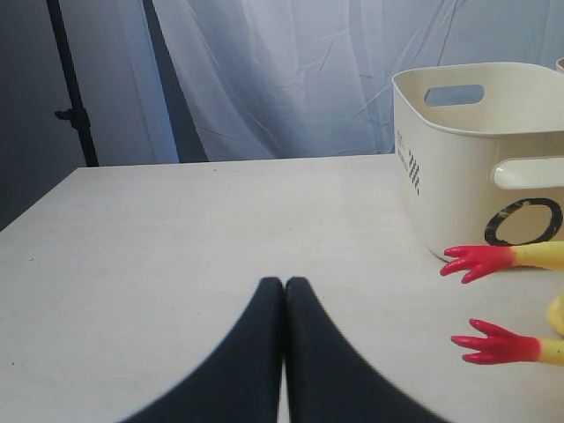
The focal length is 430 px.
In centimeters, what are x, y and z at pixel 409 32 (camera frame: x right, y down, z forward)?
(21.5, -26.8, 73.4)

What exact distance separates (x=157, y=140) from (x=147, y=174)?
445 mm

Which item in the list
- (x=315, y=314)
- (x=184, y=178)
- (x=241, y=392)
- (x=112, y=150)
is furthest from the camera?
(x=112, y=150)

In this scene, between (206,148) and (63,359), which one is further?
(206,148)

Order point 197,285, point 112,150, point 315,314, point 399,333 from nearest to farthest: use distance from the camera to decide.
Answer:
point 315,314 → point 399,333 → point 197,285 → point 112,150

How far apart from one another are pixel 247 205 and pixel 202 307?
18.9 centimetres

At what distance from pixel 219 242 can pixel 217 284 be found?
7.4 cm

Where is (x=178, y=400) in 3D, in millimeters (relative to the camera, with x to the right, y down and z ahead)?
(-15, 30, 63)

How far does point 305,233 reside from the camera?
1.651 ft

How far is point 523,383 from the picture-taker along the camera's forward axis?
0.311m

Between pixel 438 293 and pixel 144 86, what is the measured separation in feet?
2.808

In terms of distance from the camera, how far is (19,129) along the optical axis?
1.032 meters

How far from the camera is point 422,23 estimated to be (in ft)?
2.381

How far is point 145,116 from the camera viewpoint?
108.2cm

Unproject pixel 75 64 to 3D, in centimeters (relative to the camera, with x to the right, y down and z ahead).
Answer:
(-36.4, -22.5, 77.5)

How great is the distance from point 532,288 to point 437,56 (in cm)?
47.9

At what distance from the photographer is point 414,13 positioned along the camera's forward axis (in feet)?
2.361

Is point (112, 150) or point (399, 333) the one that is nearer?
point (399, 333)

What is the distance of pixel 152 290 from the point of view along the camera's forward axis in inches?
17.23

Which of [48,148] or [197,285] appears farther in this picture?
[48,148]

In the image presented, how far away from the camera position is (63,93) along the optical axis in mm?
935

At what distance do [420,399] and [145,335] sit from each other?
231mm

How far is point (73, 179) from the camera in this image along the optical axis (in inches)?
27.67
